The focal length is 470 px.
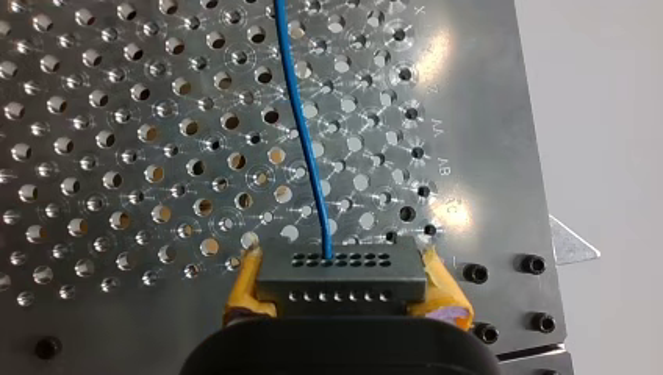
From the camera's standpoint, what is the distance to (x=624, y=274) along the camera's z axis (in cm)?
26.3

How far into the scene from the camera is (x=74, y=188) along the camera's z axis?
0.231 meters

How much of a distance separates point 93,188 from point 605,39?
11.17 inches

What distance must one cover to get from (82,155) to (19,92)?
42 mm

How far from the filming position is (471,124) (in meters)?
0.240

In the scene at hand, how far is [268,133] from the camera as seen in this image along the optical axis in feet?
0.767

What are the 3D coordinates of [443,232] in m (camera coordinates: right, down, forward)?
(0.056, 0.016, 0.239)

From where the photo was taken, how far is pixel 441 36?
23.9 centimetres

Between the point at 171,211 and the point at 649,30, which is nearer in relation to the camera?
the point at 171,211

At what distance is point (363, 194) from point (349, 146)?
2.5 cm

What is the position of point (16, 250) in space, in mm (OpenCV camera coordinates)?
(-152, 24, 227)

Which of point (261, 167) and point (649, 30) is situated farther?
point (649, 30)

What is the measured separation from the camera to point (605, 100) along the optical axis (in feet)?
0.867

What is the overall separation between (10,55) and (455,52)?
0.218m

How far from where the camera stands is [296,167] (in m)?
0.235

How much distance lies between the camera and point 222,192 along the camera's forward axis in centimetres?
23.2
